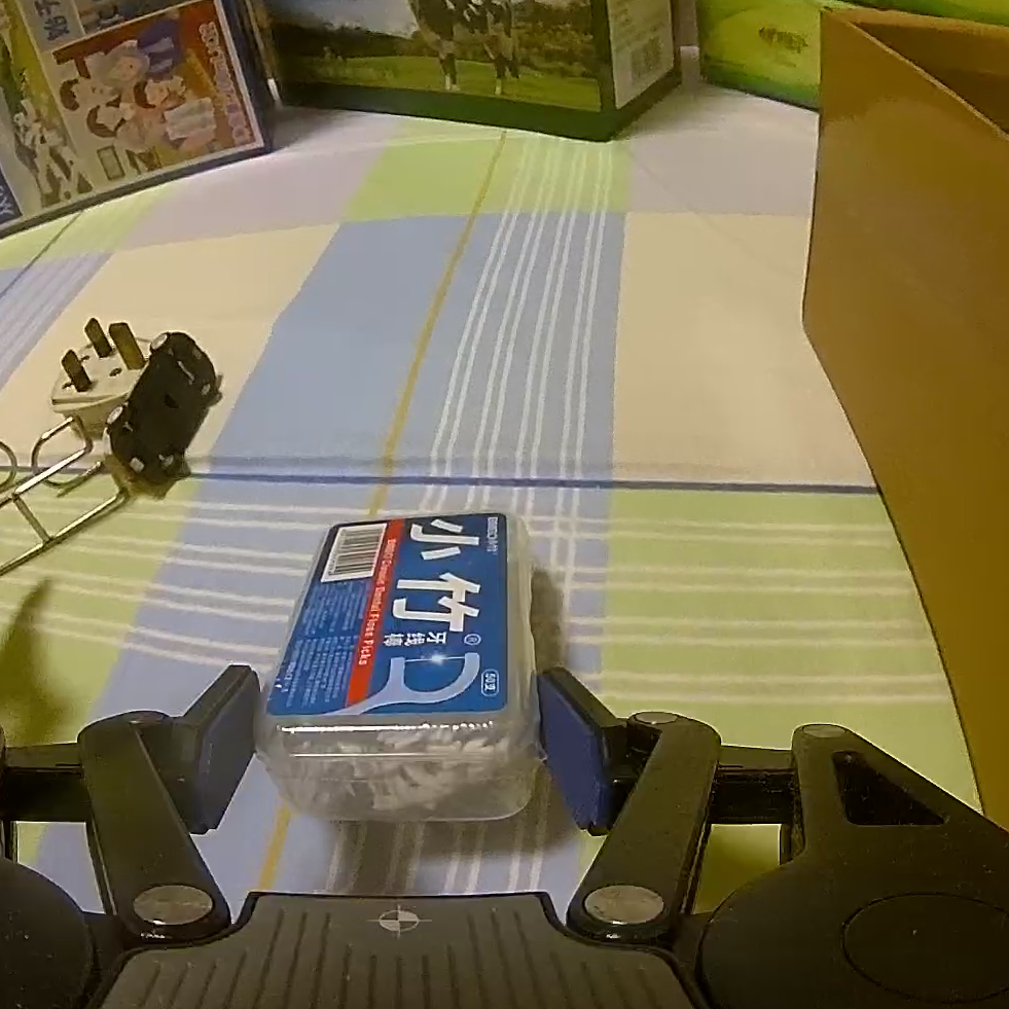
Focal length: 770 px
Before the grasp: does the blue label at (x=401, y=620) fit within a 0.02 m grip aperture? no
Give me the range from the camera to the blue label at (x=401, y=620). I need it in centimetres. Roughly 14 cm from the viewpoint.
